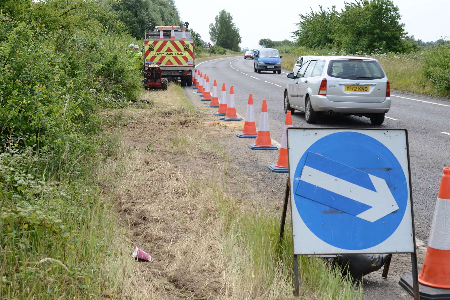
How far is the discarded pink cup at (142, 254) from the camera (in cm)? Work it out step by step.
Edges: (133, 252), (151, 260)
Actual size ≈ 15.1 cm
Size in pixels = √((151 - 133)² + (260 - 252)²) = 20 px
Focal length ≈ 470 px
Distance from the camera = focal length · actual size / size in pixels = 470 · 15.1 / 20 = 354.9 cm
